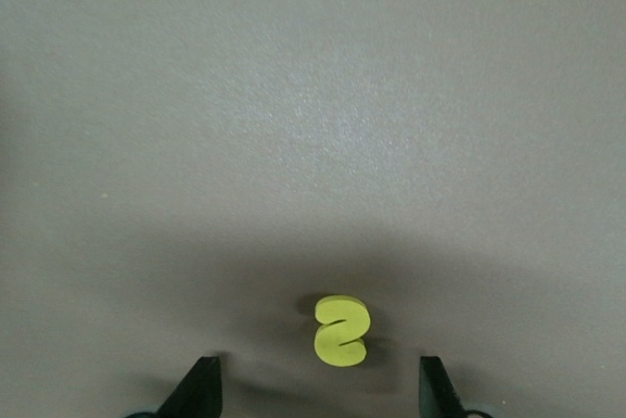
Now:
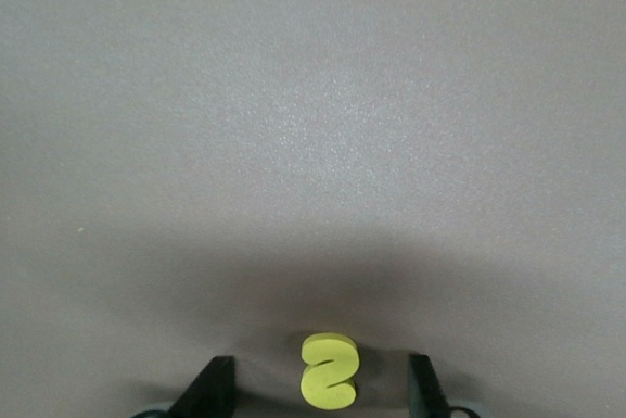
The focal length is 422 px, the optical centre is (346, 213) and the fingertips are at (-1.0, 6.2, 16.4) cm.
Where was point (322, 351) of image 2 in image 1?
[335, 311]
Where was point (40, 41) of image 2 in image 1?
[65, 14]
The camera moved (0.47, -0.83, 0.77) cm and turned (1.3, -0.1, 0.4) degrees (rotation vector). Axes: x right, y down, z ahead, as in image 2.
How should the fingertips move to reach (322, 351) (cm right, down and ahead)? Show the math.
Same point in image 1: (335, 311)
Lens distortion: small
Without the rotation = (335, 311) rotated by (-1.3, 0.1, -0.4) degrees = (336, 321)
Disparity in y = 321 - 351 = -30 px
Pixels from centre = 321 - 213 = 108 px
Depth = (focal length * move down - pixels from centre * move ahead) / disparity = (422 * (-0.83) - 108 * 0.77) / (-30) = (-350.26 - 83.16) / (-30) = -433.42 / (-30) = 14.4 cm
Right of the camera = (x - centre x) * depth / focal length = (322 - 346) * 14.4 / 422 = -0.8 cm
Down from the camera = (y - centre y) * depth / focal length = (351 - 213) * 14.4 / 422 = 4.7 cm
From the fingertips = (right, down, depth) - fingertips = (-0.8, 4.7, 14.4) - (-1.0, 6.2, 16.4) = (0.2, -1.5, -2.0) cm
Would closing now pinch that exact spot? maybe
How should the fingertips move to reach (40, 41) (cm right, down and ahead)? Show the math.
Same point in image 1: (65, 14)
Lens distortion: small
Without the rotation = (65, 14) rotated by (-1.3, 0.1, -0.4) degrees = (68, 28)
Disparity in x = 68 - 40 = 28 px
Pixels from centre = 68 - 346 = -278 px
Depth = (focal length * move right - pixels from centre * move ahead) / disparity = (422 * 0.47 - (-278) * 0.77) / 28 = (198.34 - (-214.06)) / 28 = 412.4 / 28 = 14.7 cm
Right of the camera = (x - centre x) * depth / focal length = (40 - 346) * 14.7 / 422 = -10.7 cm
Down from the camera = (y - centre y) * depth / focal length = (41 - 213) * 14.7 / 422 = -6.0 cm
From the fingertips = (right, down, depth) - fingertips = (-10.7, -6.0, 14.7) - (-1.0, 6.2, 16.4) = (-9.7, -12.2, -1.7) cm
Would closing now pinch that exact spot? no
